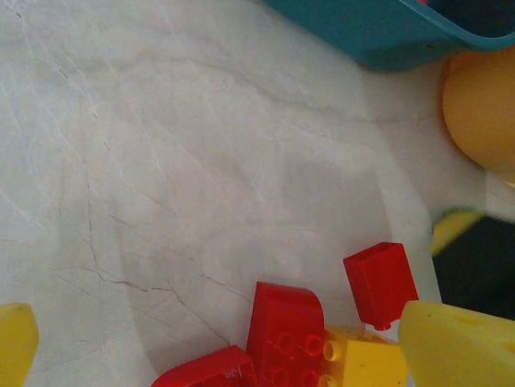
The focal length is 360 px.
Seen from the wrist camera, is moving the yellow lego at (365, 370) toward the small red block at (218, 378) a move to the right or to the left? Left.
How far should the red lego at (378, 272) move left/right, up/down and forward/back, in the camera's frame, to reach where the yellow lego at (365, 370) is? 0.019 meters left; 0.040 meters down; 0.028 meters back.
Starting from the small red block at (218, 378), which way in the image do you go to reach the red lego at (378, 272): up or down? Up.
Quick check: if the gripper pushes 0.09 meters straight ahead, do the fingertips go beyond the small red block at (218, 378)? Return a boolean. True
